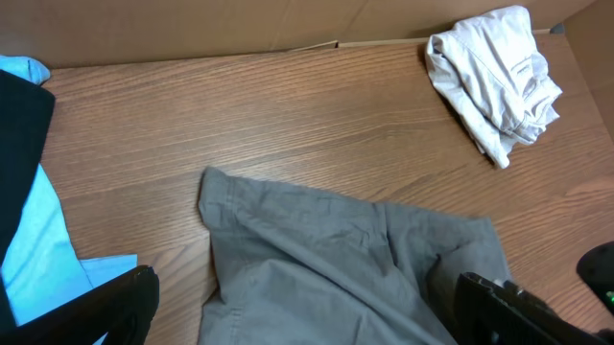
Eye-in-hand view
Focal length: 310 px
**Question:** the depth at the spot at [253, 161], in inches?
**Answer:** 17.6 in

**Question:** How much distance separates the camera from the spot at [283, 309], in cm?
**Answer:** 40.8 cm

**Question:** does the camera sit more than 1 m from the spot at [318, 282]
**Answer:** no

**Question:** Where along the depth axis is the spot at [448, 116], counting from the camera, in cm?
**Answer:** 59.9 cm

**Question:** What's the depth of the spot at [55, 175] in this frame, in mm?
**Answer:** 359 mm

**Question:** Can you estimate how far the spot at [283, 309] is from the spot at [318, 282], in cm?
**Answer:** 5.7 cm

